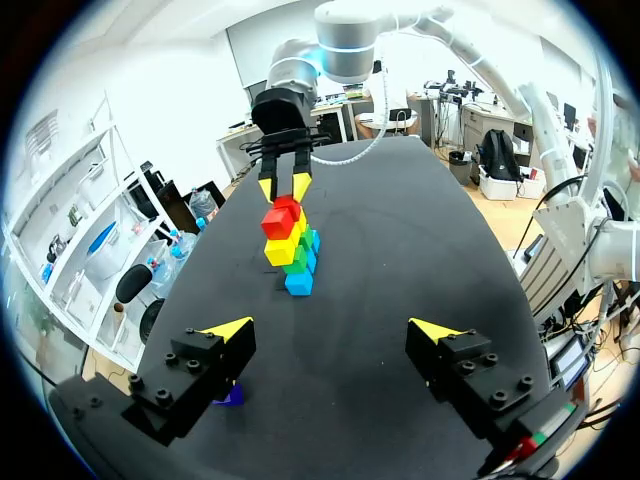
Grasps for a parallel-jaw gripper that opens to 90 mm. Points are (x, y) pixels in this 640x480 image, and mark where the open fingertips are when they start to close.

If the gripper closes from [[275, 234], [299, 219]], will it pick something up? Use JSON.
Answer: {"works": false, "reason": "too_narrow"}

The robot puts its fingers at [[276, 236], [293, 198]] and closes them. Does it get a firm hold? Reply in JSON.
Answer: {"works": false, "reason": "blocked"}

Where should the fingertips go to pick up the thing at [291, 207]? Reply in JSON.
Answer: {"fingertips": [[261, 243], [312, 212]]}

